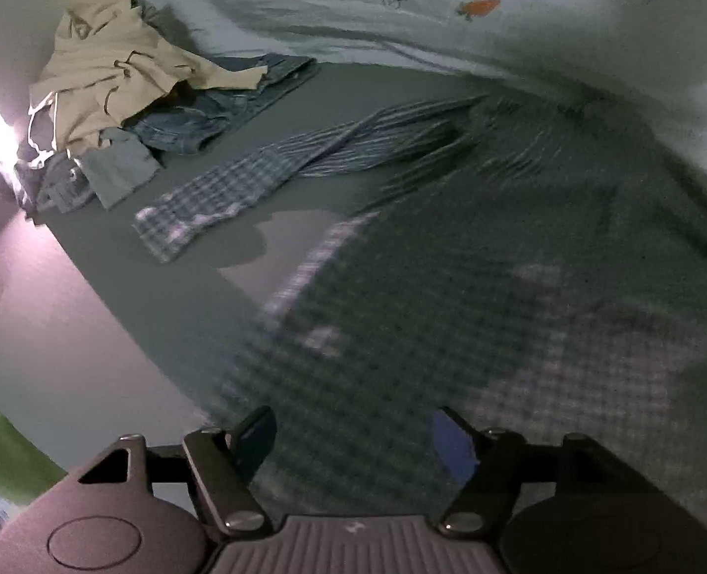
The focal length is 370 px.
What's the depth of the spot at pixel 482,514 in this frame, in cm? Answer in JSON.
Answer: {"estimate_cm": 5.7}
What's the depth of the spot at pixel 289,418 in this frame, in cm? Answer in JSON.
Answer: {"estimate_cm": 23.0}
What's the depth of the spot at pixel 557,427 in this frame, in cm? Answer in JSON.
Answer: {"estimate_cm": 20.5}
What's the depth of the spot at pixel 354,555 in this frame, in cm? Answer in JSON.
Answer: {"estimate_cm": 4.8}
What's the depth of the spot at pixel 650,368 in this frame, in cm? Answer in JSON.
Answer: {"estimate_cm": 21.9}
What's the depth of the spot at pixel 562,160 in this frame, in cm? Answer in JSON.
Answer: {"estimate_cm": 35.4}
